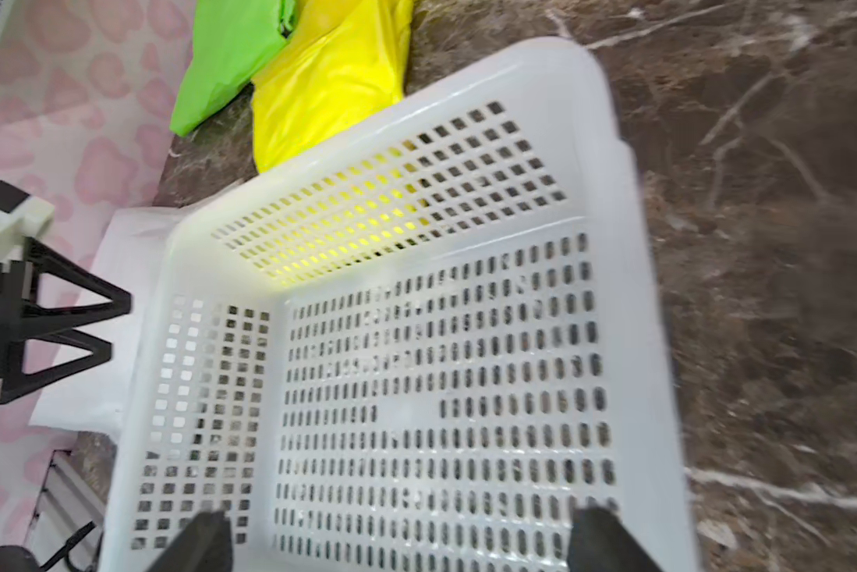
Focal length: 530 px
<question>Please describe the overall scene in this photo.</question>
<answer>An empty white perforated plastic basket rests on a dark, marbled surface. Bright green and yellow items lie beyond it, and a pink patterned covering is visible on the left. A black gripper-like object also extends into view from the left edge.</answer>
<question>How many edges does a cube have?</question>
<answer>A cube has twelve edges.</answer>
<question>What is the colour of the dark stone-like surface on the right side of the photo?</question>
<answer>The surface is dark brown with pale veins.</answer>
<question>Range to the basket at (403, 528)? Tell me briefly.</question>
<answer>0.322 m.</answer>
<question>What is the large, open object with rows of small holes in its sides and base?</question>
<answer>A plastic basket</answer>
